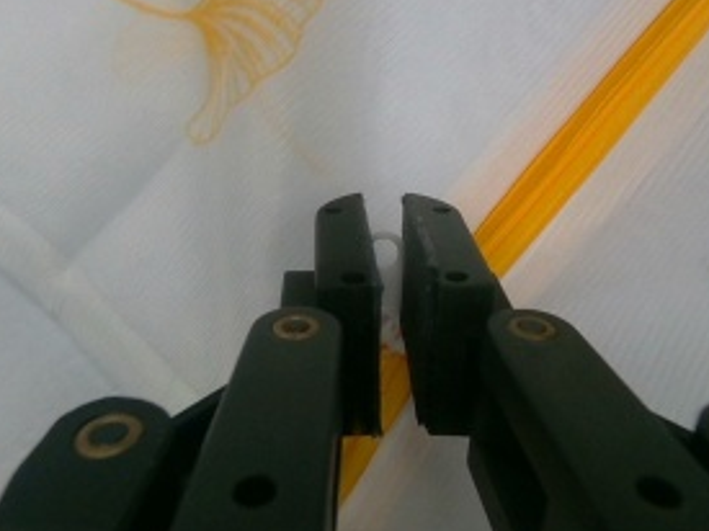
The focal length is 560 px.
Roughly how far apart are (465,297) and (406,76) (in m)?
0.071

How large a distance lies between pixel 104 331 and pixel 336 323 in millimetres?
73

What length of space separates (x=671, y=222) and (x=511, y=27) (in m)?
0.057

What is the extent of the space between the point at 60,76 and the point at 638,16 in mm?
138

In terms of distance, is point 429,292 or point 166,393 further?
point 166,393

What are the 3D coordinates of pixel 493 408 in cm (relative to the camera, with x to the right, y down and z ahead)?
(1.8, 1.9, 7.5)

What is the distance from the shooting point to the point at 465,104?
128mm

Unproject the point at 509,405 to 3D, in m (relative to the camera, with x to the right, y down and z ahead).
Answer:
(0.018, 0.017, 0.067)

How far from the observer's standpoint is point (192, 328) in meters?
0.123

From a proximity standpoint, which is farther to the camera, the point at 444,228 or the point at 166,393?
the point at 166,393

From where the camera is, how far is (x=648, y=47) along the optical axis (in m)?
0.128

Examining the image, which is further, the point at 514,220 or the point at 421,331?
the point at 514,220

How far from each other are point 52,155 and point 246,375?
96mm

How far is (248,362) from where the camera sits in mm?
68

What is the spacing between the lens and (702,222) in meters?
0.121

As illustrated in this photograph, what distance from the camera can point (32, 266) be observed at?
12.6 cm

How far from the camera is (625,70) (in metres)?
0.128

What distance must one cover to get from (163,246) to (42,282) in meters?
0.029

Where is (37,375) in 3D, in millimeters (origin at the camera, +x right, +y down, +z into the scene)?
(-70, 24, 122)

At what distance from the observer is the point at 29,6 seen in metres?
0.137

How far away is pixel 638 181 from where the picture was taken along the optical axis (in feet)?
0.404
